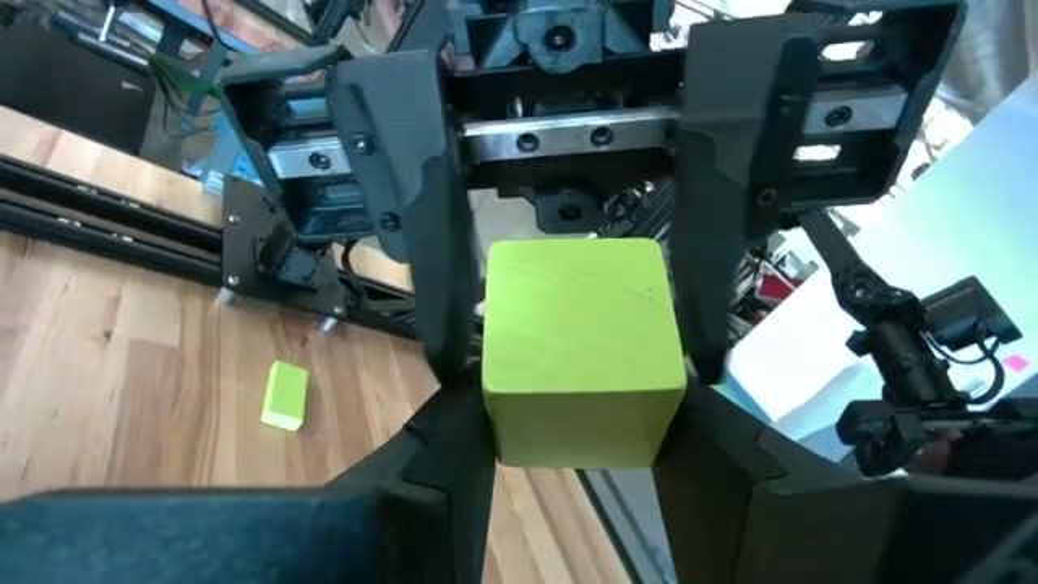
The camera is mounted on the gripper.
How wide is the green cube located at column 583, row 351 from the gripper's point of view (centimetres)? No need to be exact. 3 centimetres
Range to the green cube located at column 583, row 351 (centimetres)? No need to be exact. 8 centimetres
